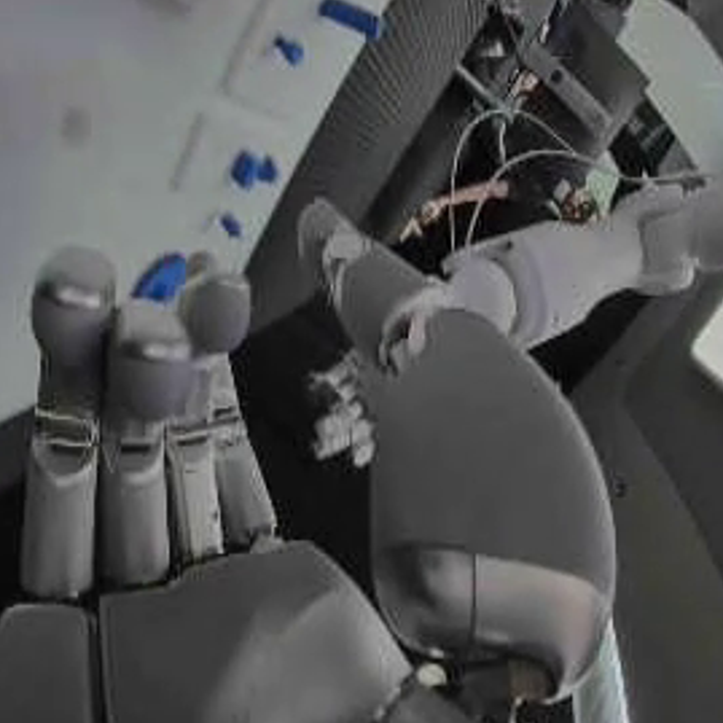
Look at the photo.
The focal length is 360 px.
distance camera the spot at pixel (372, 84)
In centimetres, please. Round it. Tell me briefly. About 39 centimeters.
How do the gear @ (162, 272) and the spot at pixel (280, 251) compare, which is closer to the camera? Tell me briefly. Going with the gear @ (162, 272).
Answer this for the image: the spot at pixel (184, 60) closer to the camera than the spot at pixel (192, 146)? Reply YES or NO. YES
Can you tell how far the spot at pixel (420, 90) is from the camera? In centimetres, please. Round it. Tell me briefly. It's 55 centimeters away.
